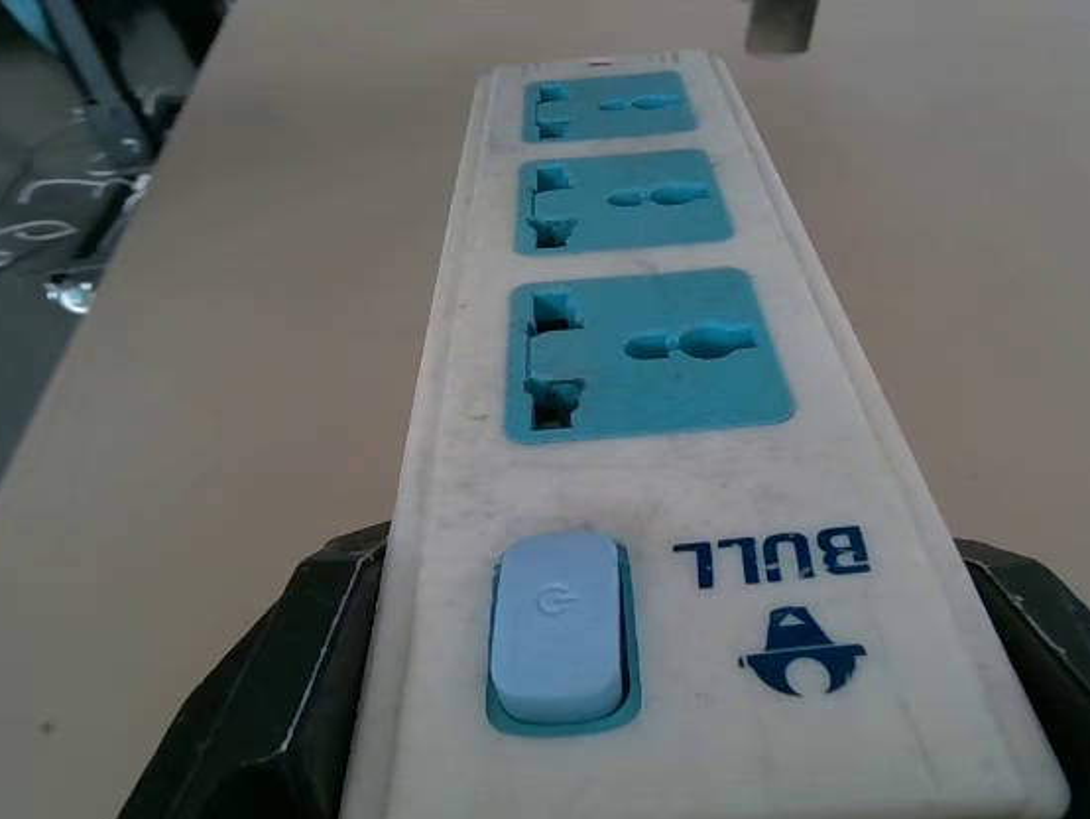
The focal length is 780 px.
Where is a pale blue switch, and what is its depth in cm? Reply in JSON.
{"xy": [553, 625], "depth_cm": 6.7}
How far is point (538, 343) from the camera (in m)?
0.101
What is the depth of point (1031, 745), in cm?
6.2
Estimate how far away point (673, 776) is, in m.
0.061
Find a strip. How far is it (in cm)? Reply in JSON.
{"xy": [640, 394], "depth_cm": 9.2}
